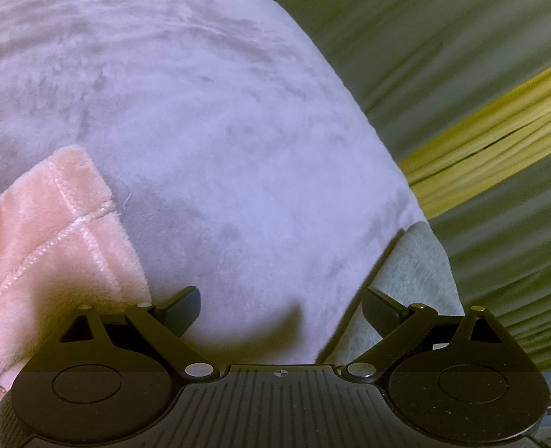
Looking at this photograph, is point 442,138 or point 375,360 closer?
point 375,360

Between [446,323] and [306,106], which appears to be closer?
[446,323]

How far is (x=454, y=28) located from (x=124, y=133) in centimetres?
116.4

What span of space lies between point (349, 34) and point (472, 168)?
0.78 m

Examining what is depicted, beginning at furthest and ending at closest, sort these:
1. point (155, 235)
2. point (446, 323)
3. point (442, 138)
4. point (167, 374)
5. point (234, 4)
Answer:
point (442, 138) > point (234, 4) > point (155, 235) > point (446, 323) > point (167, 374)

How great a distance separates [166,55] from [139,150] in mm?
122

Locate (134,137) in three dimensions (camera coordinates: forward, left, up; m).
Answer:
(0.145, 0.085, 0.052)

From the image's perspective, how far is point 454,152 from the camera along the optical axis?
0.96 m

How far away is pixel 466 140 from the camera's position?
902 mm

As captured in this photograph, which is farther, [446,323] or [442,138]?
[442,138]

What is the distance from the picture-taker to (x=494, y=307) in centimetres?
113.2

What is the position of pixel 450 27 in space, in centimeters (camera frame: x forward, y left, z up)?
(68.7, -66.2, 75.2)

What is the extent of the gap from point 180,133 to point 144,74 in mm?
62

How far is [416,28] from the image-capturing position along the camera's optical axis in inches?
30.44

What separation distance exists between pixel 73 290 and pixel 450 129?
122.9 cm

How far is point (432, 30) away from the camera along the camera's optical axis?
2.418 feet

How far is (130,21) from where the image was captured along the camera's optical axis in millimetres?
177

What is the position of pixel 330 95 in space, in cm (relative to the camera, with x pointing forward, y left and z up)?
(39.7, -8.7, 20.3)

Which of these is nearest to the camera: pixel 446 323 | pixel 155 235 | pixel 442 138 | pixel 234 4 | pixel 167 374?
pixel 167 374

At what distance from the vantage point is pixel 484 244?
106.6 centimetres

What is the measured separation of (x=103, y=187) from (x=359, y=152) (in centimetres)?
35.6

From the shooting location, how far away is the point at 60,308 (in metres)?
0.08

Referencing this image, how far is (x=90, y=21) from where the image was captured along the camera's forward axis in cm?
14.2
